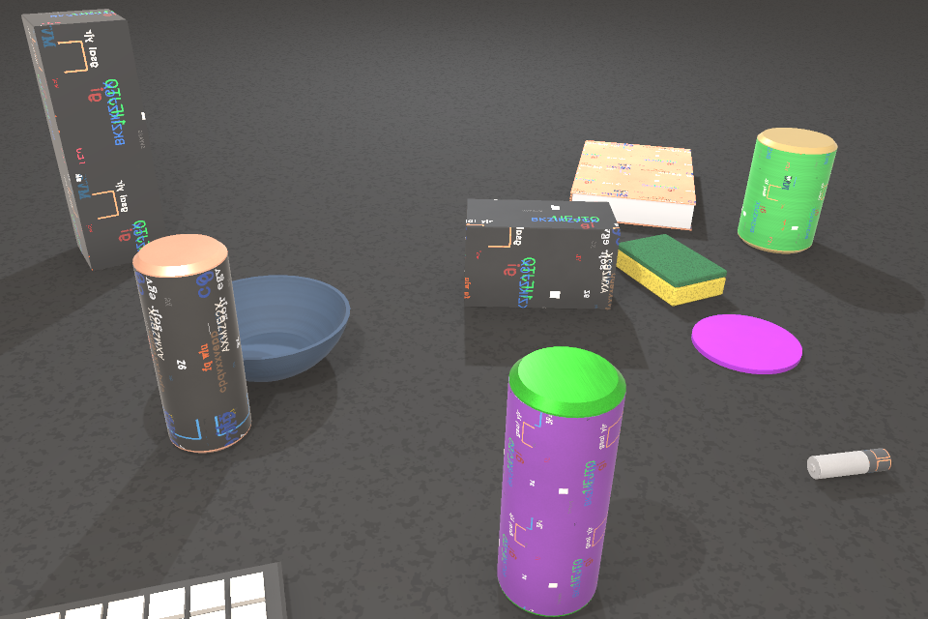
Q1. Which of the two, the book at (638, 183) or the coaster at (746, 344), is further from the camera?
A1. the book

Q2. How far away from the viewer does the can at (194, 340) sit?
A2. 18.0 inches

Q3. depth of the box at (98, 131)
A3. 26.4 inches

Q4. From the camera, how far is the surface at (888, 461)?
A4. 19.4 inches

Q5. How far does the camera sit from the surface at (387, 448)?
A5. 20.1 inches

